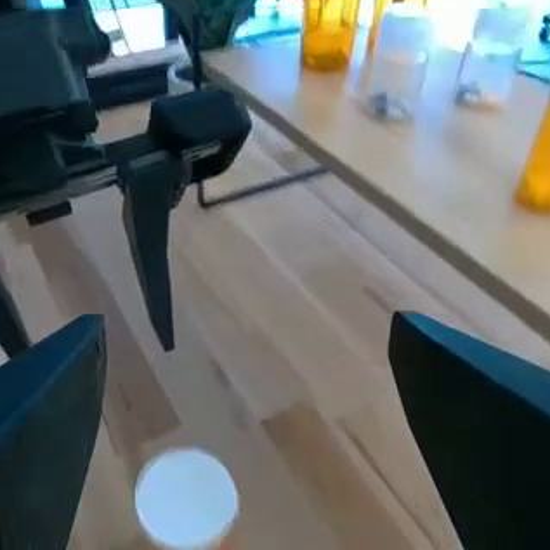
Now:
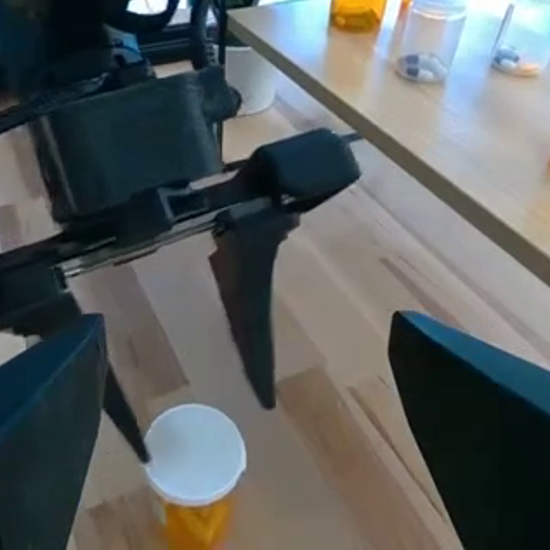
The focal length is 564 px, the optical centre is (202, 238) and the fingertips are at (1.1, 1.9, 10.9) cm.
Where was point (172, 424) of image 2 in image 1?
[165, 472]
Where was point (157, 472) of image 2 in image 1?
[150, 520]
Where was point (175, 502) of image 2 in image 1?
[170, 548]
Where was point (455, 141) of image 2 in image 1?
[424, 177]
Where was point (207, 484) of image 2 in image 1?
[200, 530]
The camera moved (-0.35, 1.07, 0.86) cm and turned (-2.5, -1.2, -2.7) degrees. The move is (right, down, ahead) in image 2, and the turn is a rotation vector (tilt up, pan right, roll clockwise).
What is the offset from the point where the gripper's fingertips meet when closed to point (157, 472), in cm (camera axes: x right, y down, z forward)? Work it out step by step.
In image 1: (150, 520)
Lens distortion: small, but there's too little parallax to triangulate reliably
Depth by eye ≈ 24.0 cm
Right of the camera ≈ -2.0 cm
Down from the camera ≈ 10.1 cm
From the fingertips = (right, down, depth) - fingertips = (-2.0, 10.1, 24.0) - (1.1, 1.9, 10.9) = (-3.1, 8.2, 13.1) cm
Between the fingers? no
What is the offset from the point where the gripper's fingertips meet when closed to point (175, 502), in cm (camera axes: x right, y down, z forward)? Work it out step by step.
In image 1: (170, 548)
Lens distortion: small, but there's too little parallax to triangulate reliably
Depth by eye ≈ 23.4 cm
Right of the camera = (x - centre x) × depth / focal length = (175 - 202) × 23.4 / 564 = -1.1 cm
Down from the camera = (y - centre y) × depth / focal length = (502 - 238) × 23.4 / 564 = 11.0 cm
From the fingertips = (right, down, depth) - fingertips = (-1.1, 11.0, 23.4) - (1.1, 1.9, 10.9) = (-2.2, 9.1, 12.5) cm
Between the fingers? no
